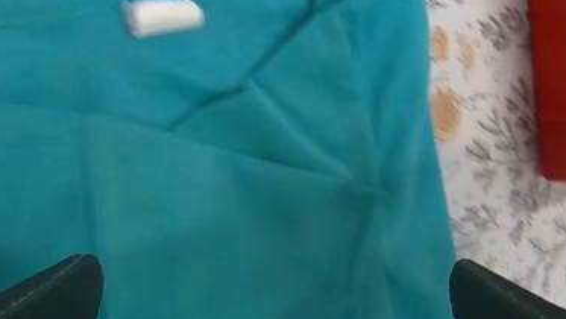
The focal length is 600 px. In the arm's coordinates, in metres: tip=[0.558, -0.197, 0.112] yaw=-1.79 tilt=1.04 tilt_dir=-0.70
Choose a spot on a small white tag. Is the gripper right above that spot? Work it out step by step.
Small white tag: at (164, 12)
Going straight down, the gripper lands at: (139, 247)
Gap right in the picture ~ 0.009 m
Gap up in the picture ~ 0.083 m
Picture right, in the arm's axes = (cos(yaw), sin(yaw)) = (cos(-1.79), sin(-1.79)) = (-0.217, -0.976)
Picture up, in the arm's axes = (-sin(yaw), cos(yaw)) = (0.976, -0.217)
Move = gap right * picture right + gap up * picture up = 0.009 * (-0.217, -0.976) + 0.083 * (0.976, -0.217) = (0.079, -0.027) m
New position = tip + move = (0.558, -0.197) + (0.079, -0.027) = (0.637, -0.224) m
Length of the move = sqrt(0.079**2 + (-0.027)**2) = 0.083 m
Lined up (within 0.02 m)? 0.083 >= 0.02, so no
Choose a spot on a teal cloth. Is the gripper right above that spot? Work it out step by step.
Teal cloth: at (243, 167)
Going straight down, the gripper lands at: (139, 247)
Gap right in the picture ~ 0.044 m
Gap up in the picture ~ 0.029 m
Picture right, in the arm's axes = (cos(yaw), sin(yaw)) = (cos(-1.79), sin(-1.79)) = (-0.217, -0.976)
Picture up, in the arm's axes = (-sin(yaw), cos(yaw)) = (0.976, -0.217)
Move = gap right * picture right + gap up * picture up = 0.044 * (-0.217, -0.976) + 0.029 * (0.976, -0.217) = (0.019, -0.049) m
New position = tip + move = (0.558, -0.197) + (0.019, -0.049) = (0.577, -0.246) m
Length of the move = sqrt(0.019**2 + (-0.049)**2) = 0.053 m
Lined up (within 0.02 m)? 0.053 >= 0.02, so no
